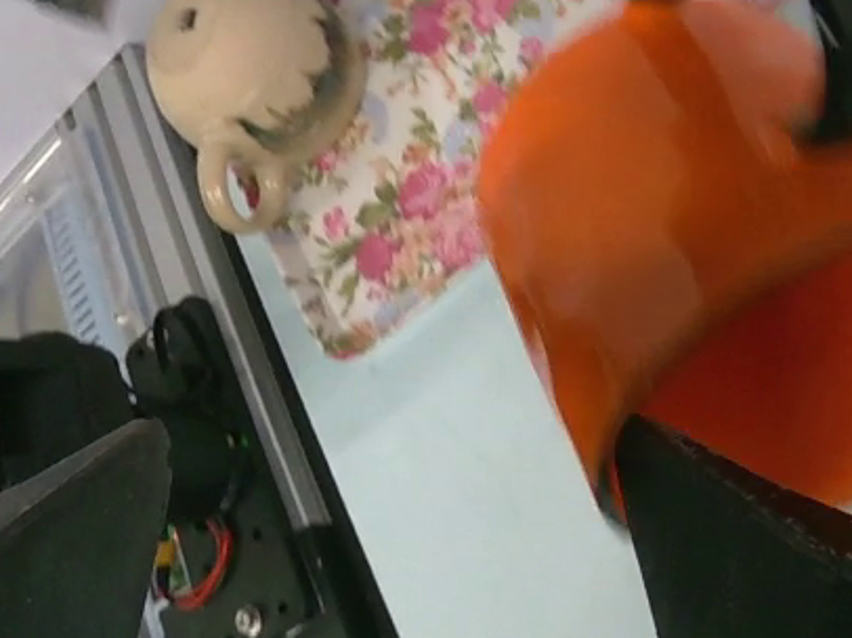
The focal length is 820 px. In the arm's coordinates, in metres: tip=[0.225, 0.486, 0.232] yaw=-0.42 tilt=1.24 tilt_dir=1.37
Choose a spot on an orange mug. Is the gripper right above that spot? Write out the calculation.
Orange mug: at (811, 307)
Where the gripper would land: (690, 513)
Offset right in the picture ≈ 0.065 m
Offset up in the picture ≈ 0.033 m
Picture right, in the arm's axes = (cos(yaw), sin(yaw)) = (cos(-0.42), sin(-0.42)) = (0.913, -0.408)
Picture up, in the arm's axes = (-sin(yaw), cos(yaw)) = (0.408, 0.913)
Move = offset right × picture right + offset up × picture up = 0.065 × (0.913, -0.408) + 0.033 × (0.408, 0.913) = (0.073, 0.004) m
Target = tip + move = (0.225, 0.486) + (0.073, 0.004) = (0.298, 0.490) m
Length of the move = √(0.073² + 0.004²) = 0.073 m
Lined up (within 0.02 m)? 0.073 ≥ 0.02, so no
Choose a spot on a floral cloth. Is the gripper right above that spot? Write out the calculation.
Floral cloth: at (456, 24)
Where the gripper would land: (690, 513)
Offset right in the picture ≈ -0.084 m
Offset up in the picture ≈ 0.246 m
Picture right, in the arm's axes = (cos(yaw), sin(yaw)) = (cos(-0.42), sin(-0.42)) = (0.913, -0.408)
Picture up, in the arm's axes = (-sin(yaw), cos(yaw)) = (0.408, 0.913)
Move = offset right × picture right + offset up × picture up = -0.084 × (0.913, -0.408) + 0.246 × (0.408, 0.913) = (0.024, 0.259) m
Target = tip + move = (0.225, 0.486) + (0.024, 0.259) = (0.249, 0.745) m
Length of the move = √(0.024² + 0.259²) = 0.260 m
Lined up (within 0.02 m)? 0.260 ≥ 0.02, so no
